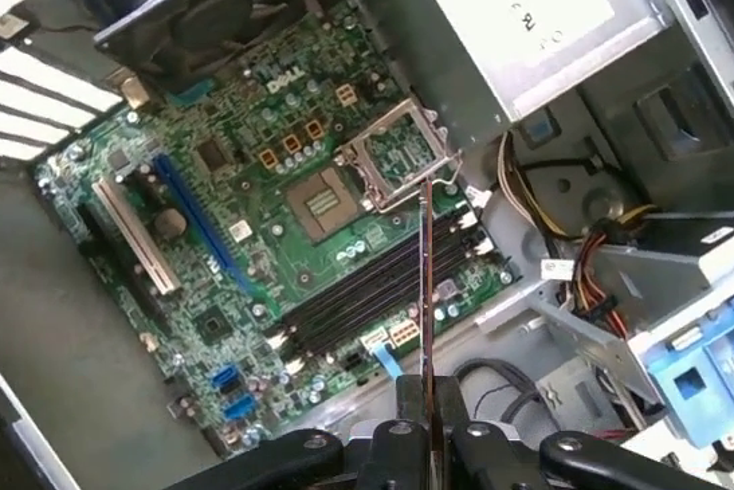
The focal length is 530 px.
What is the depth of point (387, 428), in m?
0.121
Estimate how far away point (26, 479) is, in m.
0.213
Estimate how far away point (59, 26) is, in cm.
23.5
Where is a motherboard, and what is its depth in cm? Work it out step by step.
Pixel: (242, 212)
Edges: (128, 317), (445, 131)
Size in the image = sqrt((445 - 128)**2 + (317 - 131)**2) = 368 px
Physical size ~ 24.9 cm
Distance from the camera = focal length * physical size / size in the image = 530 * 24.9 / 368 = 35.9 cm
